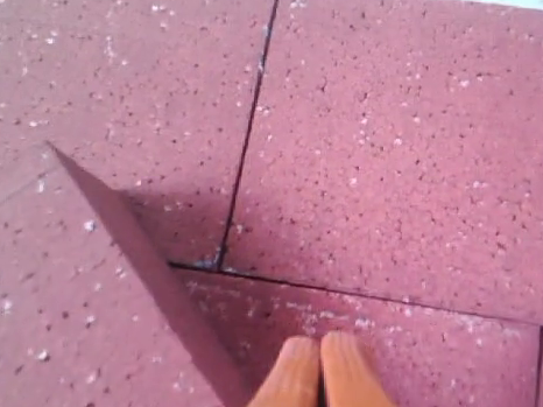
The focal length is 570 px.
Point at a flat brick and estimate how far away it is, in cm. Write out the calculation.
Pixel: (479, 169)
Opposite edges: (461, 310), (506, 7)
Apparent size = sqrt((506 - 461)^2 + (310 - 7)^2) = 306 px
Physical size ≈ 11.6 cm
Depth = focal length * physical size / apparent size = 570 * 11.6 / 306 = 21.6 cm
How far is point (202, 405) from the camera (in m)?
0.142
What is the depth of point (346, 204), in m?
0.204
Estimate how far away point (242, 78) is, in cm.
21.6
